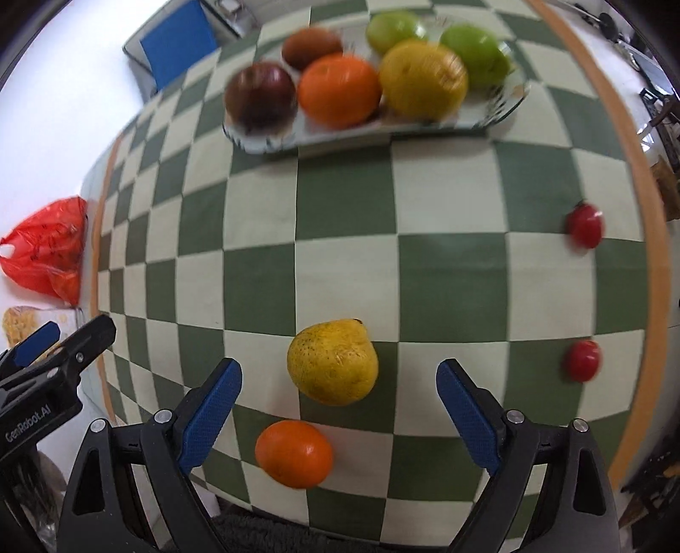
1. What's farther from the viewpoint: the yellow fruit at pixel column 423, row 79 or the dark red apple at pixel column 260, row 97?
dark red apple
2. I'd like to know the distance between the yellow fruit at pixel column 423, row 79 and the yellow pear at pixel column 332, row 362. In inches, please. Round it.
7
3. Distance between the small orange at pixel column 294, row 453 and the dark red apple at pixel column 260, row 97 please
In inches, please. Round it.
10
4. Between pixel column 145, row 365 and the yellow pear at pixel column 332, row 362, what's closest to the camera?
yellow pear at pixel column 332, row 362
